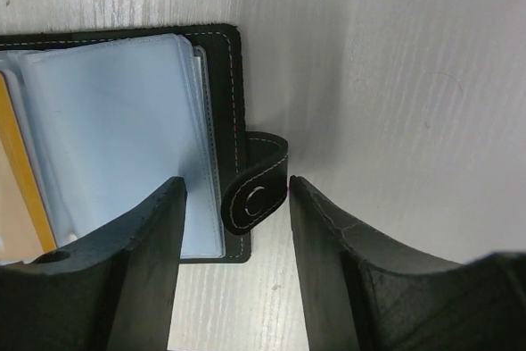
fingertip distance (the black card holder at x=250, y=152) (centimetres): 1.4
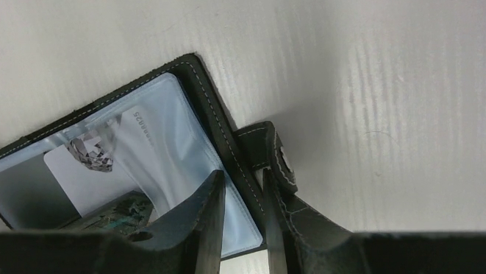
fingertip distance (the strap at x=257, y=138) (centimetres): 2.0
